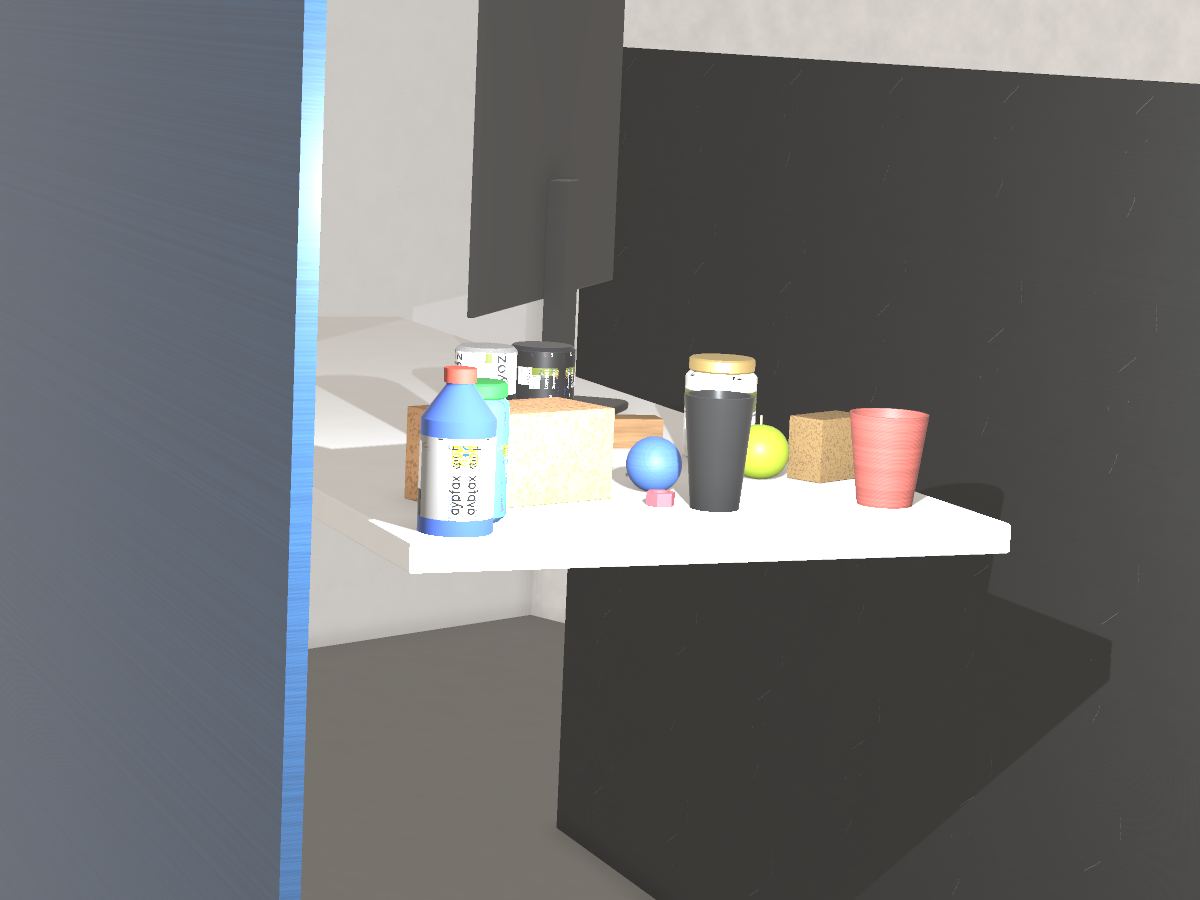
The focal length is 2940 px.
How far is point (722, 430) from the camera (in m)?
2.847
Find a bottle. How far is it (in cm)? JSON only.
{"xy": [457, 460], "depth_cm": 265.5}
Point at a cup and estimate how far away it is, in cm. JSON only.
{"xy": [717, 447], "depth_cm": 285.1}
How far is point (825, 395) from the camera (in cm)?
390.6
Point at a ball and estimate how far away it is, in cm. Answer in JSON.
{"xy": [654, 464], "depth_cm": 293.8}
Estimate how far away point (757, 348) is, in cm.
409.6
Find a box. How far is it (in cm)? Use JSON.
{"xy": [820, 447], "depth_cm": 307.0}
